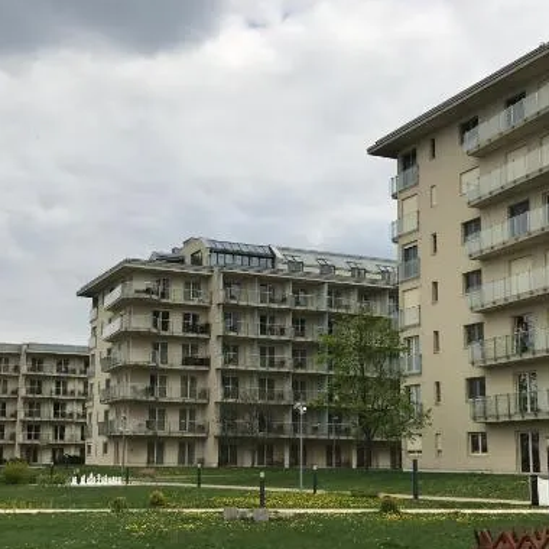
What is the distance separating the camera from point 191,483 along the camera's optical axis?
1873 inches

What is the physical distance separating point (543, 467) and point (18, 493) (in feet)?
79.2

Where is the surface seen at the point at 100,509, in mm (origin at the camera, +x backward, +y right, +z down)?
(-26728, -4913, 6627)

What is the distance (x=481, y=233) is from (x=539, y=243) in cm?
391

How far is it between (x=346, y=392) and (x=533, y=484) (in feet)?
88.7

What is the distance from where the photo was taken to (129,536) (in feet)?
58.1

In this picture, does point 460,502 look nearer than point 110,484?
Yes

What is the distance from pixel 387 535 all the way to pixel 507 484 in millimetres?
19416

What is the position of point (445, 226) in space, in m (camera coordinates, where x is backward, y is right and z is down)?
(-54.29, 9.72, -2.74)

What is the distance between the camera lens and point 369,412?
5284cm

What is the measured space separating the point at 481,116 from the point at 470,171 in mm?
3009

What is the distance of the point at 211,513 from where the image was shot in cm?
2424

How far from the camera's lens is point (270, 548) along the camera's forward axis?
51.6 ft

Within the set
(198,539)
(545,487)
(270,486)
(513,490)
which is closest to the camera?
(198,539)

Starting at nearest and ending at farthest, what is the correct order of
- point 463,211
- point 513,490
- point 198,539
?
point 198,539
point 513,490
point 463,211

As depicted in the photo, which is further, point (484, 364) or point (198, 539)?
point (484, 364)

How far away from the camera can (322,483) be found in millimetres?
42986

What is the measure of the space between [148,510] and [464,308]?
29.9m

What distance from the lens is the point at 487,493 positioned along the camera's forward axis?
3385cm

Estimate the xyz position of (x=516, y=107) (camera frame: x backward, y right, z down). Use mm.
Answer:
(-47170, 11900, -8199)

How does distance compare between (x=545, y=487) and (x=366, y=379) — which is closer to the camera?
(x=545, y=487)

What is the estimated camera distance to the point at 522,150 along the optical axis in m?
48.1

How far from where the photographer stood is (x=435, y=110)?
53792 mm
